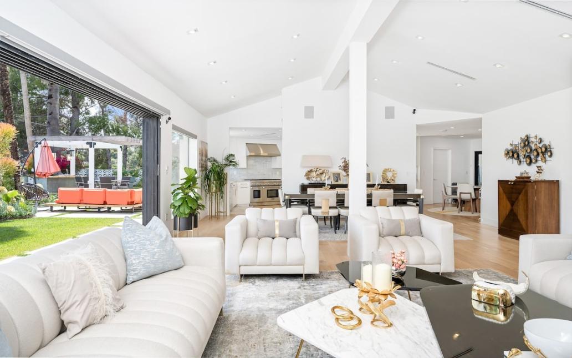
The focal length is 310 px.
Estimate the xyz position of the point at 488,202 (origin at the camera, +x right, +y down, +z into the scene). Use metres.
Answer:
(4.63, 0.54, 7.12)

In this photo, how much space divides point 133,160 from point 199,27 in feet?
6.38

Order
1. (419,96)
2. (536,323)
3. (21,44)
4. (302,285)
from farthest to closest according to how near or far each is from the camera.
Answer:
(419,96)
(302,285)
(21,44)
(536,323)

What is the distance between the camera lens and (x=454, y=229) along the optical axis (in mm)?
6469

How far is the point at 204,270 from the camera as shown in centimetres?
233

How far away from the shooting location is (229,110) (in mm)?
8398

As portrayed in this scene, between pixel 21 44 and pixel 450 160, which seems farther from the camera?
pixel 450 160

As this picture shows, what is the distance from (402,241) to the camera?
3523 mm

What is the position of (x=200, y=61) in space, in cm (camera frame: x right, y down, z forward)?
(-126, -172, 459)

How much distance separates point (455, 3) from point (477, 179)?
9.55 metres

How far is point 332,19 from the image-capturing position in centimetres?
447

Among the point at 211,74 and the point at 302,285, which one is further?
the point at 211,74

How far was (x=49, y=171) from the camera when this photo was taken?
2689 millimetres

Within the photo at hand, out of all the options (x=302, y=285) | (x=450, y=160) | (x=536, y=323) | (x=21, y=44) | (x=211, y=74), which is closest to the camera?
(x=536, y=323)

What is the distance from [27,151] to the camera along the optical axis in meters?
2.44

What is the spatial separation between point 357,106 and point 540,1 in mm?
2190

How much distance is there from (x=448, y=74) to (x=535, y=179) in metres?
2.43

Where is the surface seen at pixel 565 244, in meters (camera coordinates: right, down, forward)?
(2.38, 0.56, 2.66)

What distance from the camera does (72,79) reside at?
9.43 ft

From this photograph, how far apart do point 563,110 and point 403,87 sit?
2898mm

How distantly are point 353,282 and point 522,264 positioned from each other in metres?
1.60

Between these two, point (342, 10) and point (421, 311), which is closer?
point (421, 311)

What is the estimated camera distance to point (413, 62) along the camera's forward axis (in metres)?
5.70
